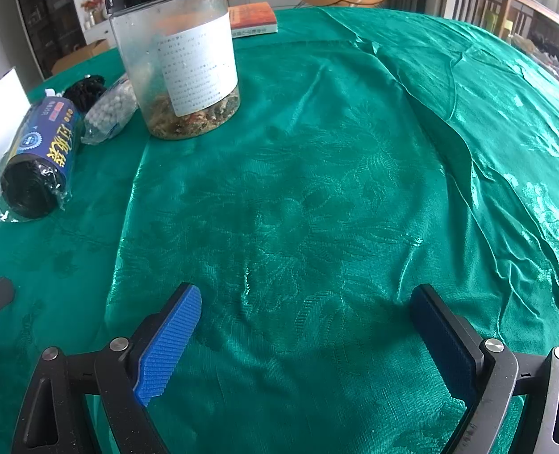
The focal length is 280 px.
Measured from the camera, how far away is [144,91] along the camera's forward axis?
0.515 ft

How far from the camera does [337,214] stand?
138 mm

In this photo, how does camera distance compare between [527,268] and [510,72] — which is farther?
[510,72]

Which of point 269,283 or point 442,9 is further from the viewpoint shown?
point 442,9

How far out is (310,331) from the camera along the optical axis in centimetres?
10.7

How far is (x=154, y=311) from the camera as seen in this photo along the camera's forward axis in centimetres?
11.7

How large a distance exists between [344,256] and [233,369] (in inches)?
2.78

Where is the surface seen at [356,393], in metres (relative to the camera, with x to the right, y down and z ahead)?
(0.028, 0.066, 0.091)

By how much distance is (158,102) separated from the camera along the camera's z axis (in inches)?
6.41

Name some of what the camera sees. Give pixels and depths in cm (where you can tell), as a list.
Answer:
- orange book [255,19]: 30.4 cm
- clear plastic jar [177,49]

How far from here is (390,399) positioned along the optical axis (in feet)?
0.285

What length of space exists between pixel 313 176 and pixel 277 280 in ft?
0.216

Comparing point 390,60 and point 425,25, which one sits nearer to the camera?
point 390,60

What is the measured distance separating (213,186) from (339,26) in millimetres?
342

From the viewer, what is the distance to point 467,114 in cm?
18.6

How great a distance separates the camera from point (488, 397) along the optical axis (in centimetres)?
4.2

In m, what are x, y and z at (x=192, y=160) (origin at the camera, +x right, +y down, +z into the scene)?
(-0.058, -0.043, 0.172)

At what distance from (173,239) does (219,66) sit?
4.55 inches
